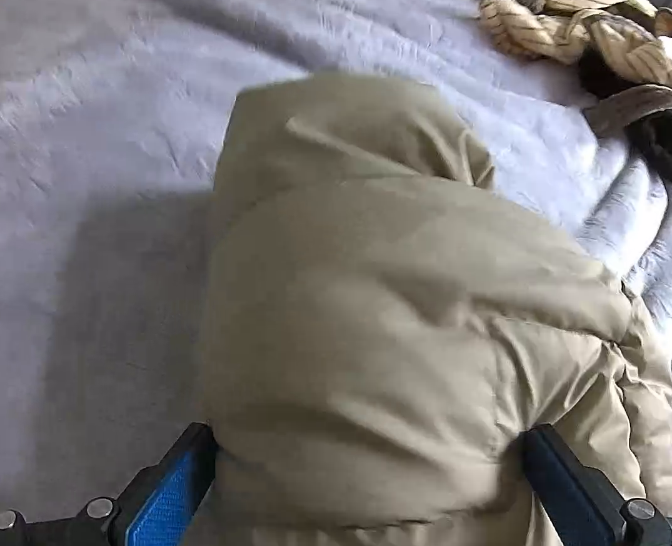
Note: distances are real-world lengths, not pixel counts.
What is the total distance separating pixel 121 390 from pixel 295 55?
299mm

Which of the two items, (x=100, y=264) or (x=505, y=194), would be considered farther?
(x=505, y=194)

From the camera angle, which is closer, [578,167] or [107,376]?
[107,376]

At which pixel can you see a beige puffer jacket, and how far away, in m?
(398,342), 0.093 m

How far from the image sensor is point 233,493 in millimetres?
94

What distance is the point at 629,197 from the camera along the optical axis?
0.324 m

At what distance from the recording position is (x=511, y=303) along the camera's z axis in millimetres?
101

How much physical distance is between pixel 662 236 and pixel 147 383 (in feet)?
1.617

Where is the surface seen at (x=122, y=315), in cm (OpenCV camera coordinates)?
(-11.5, 2.0, 18.2)

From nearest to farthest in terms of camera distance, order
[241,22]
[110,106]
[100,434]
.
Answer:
[100,434] < [110,106] < [241,22]

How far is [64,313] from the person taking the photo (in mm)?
176

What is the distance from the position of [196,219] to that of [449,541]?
203 millimetres

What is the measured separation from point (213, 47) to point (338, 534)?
36.9 centimetres

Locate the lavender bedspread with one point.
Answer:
(53,154)

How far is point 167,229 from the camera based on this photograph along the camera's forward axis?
0.686 ft

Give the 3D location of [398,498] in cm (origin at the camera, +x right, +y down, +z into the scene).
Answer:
(1.4, 5.5, 8.1)

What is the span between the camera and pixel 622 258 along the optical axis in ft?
0.918

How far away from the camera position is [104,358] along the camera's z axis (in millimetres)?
170

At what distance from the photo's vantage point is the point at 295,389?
9.0cm
